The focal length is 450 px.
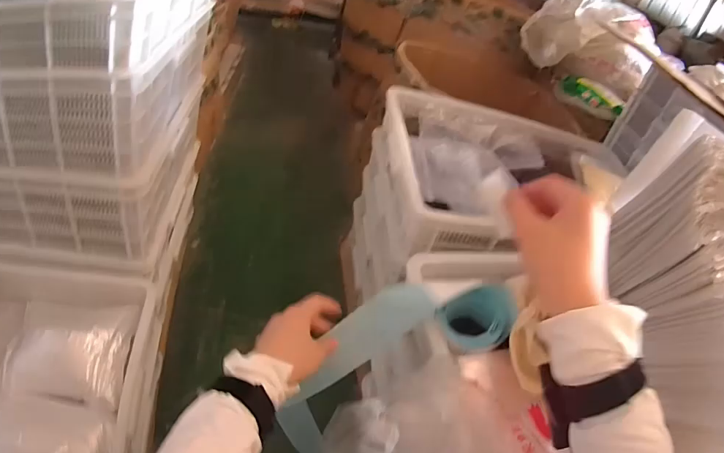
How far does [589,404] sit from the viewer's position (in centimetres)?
25.3

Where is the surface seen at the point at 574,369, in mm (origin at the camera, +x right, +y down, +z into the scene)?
(134, 87, 250)

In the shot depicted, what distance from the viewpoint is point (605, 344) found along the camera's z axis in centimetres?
24.0

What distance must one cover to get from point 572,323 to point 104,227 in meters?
0.69

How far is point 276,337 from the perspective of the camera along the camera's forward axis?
1.356 ft

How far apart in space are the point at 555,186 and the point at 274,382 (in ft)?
0.89

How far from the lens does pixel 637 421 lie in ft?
0.72

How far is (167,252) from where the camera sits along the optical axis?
2.879 ft

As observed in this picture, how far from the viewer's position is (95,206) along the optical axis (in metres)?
0.63

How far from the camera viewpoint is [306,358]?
400 mm

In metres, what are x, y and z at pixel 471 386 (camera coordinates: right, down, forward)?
(0.111, 0.162, 0.428)

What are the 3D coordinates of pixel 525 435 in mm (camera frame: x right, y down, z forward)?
(153, 195, 371)

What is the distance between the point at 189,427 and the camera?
0.29 metres

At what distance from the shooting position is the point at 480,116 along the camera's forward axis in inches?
36.26
